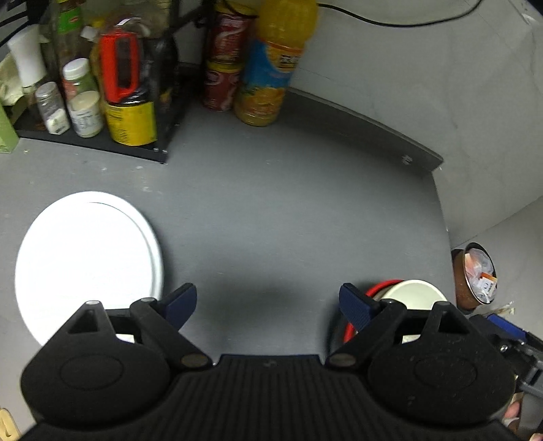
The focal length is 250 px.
Prompt: What's the depth of point 288,160 in this frame (cm)?
Response: 40.8

Prompt: What's the depth of point 416,251 in this frame (cm)?
Response: 41.0

Prompt: What's the depth of point 171,286 in this frame (cm)?
Response: 28.0

Prompt: What's the depth of point 328,331 in this frame (cm)?
Response: 30.7

Prompt: What's the depth of point 199,94 in this frame (cm)?
Response: 42.0

